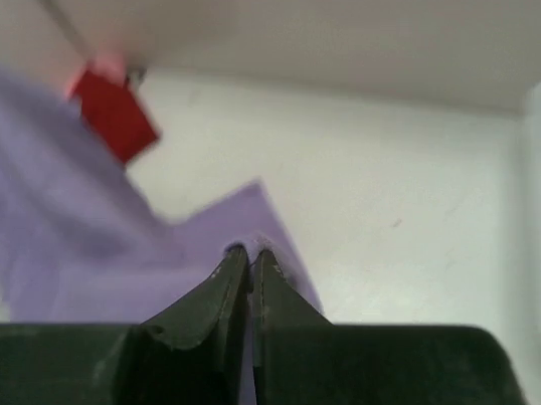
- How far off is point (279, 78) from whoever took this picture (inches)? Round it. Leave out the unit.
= 28
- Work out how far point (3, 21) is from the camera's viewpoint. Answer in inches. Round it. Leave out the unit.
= 27
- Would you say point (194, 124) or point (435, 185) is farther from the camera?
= point (194, 124)
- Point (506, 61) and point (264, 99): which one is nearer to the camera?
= point (506, 61)
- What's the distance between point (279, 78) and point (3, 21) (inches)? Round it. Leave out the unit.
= 20
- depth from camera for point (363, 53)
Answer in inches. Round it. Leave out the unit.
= 23
